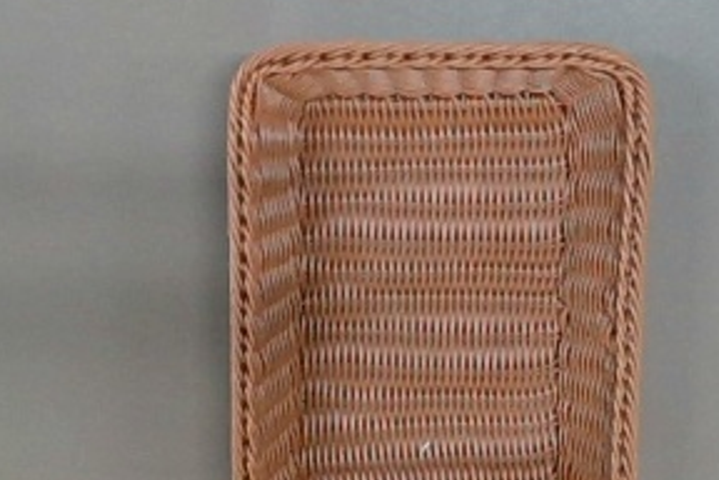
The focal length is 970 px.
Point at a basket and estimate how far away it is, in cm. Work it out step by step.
Location: (438, 201)
Endpoints: (233, 317), (640, 322)
Size in pixels = √((640 − 233)² + (322 − 317)²) = 407 px
True size ≈ 24.1 cm
Distance = focal length × true size / size in pixels = 970 × 24.1 / 407 = 57.4 cm
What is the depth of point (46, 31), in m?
0.612
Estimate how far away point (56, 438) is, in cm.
64.3
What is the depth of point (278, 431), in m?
0.615
